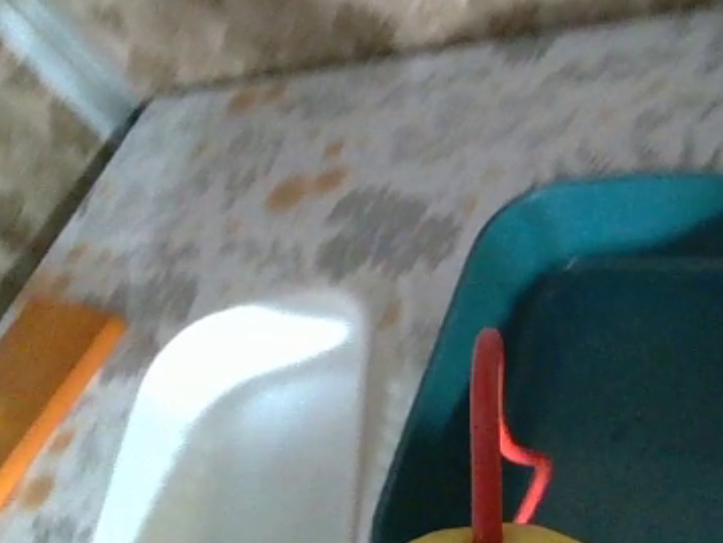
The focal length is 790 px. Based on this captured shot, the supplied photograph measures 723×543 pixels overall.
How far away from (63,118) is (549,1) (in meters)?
0.56

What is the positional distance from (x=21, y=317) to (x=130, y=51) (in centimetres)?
31.8

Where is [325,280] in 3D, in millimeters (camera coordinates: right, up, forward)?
(-24, -7, 574)

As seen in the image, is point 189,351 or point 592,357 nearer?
point 592,357

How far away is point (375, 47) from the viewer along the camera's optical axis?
730 millimetres

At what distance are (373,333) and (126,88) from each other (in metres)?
0.55

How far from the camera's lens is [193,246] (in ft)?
2.25

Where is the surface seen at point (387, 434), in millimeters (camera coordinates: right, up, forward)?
(16, -95, 462)

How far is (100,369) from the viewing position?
0.65 metres

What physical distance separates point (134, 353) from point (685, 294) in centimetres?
41.7

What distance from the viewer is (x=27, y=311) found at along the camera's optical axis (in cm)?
71.7

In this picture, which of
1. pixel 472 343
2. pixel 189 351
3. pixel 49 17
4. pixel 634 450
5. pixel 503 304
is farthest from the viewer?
pixel 49 17

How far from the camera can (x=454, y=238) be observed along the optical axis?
0.53 m

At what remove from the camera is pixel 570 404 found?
0.41 m

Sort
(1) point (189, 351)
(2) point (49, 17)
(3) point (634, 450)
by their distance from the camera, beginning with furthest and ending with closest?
1. (2) point (49, 17)
2. (1) point (189, 351)
3. (3) point (634, 450)

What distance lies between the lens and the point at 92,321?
0.66m

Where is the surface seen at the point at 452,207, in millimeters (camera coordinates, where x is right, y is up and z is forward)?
(65, 45, 553)

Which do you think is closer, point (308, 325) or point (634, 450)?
point (634, 450)

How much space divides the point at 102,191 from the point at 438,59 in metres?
0.37

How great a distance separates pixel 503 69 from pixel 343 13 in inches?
6.77

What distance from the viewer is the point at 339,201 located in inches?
24.54

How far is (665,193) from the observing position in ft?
1.31

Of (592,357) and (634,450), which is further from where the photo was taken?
(592,357)
